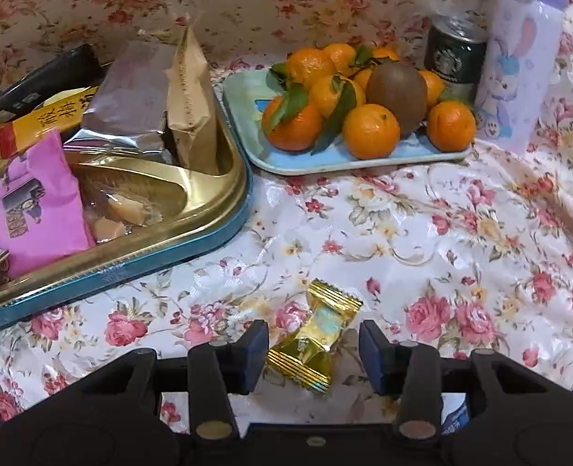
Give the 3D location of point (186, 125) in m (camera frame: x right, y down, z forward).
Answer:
(-0.054, -0.058, 0.175)

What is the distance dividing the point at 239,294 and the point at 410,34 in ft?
0.93

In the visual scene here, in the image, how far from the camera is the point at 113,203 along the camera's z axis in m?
0.18

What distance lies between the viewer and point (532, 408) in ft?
0.17

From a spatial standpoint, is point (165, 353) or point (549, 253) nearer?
point (165, 353)

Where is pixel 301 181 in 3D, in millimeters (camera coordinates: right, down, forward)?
(9, -34, 225)

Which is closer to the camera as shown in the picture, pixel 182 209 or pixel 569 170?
pixel 182 209

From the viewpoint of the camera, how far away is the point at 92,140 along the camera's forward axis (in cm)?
17.3

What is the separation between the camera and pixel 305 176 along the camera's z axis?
0.23 m

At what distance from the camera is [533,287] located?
7.56 inches

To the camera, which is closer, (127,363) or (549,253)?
(127,363)

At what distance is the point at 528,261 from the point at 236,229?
202 mm

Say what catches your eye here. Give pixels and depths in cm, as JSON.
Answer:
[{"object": "gold tin tray", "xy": [226, 204], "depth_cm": 18.5}, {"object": "pink packet", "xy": [36, 210], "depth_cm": 15.7}, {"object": "gold candy", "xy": [314, 337], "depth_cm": 16.0}, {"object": "floral cloth", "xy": [475, 233], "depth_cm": 20.9}]

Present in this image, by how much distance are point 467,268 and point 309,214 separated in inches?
4.17

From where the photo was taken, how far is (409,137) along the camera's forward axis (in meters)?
0.26

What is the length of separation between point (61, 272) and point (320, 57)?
240 mm

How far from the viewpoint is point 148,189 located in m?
0.18

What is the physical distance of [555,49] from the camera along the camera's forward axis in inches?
7.46
